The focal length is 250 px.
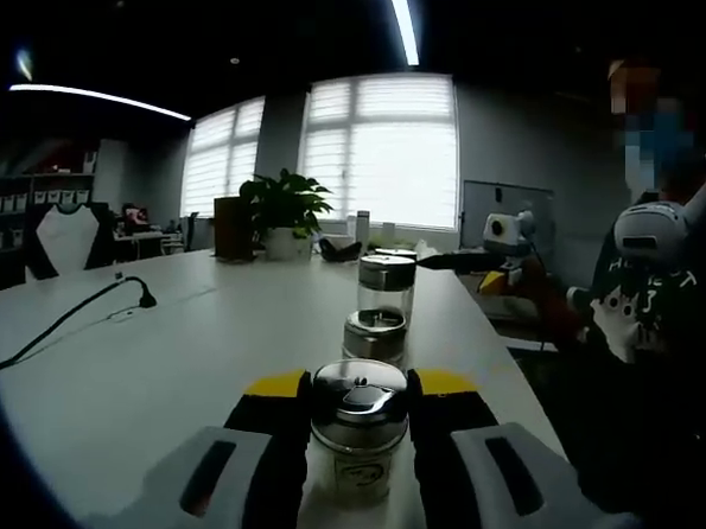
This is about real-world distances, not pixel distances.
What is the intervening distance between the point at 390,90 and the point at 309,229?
215.1 cm

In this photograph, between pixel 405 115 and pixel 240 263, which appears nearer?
pixel 240 263

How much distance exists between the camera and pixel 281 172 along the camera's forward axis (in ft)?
3.144

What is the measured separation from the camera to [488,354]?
10.99 inches

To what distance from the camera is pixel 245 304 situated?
43.4cm

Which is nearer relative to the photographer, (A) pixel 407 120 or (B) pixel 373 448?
(B) pixel 373 448

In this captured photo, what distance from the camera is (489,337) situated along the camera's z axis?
0.327 metres

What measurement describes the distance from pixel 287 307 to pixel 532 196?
7.448ft

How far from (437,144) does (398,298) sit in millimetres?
2413

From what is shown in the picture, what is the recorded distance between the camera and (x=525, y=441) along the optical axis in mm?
43

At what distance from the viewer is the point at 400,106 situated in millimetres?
2209

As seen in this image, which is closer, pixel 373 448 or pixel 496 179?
pixel 373 448

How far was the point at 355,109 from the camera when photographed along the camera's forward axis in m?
2.362

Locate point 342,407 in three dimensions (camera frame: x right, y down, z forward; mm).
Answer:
(-5, 61, 94)

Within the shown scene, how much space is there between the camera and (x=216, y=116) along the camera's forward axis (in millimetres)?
2995

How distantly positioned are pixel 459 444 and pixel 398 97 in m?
2.851

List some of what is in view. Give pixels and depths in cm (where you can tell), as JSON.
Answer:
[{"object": "black cable", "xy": [67, 316]}, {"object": "white table", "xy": [152, 373]}, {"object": "potted plant", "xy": [285, 211], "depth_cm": 92.9}]

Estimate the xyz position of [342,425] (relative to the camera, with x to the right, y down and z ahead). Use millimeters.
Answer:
(-5, 66, 87)
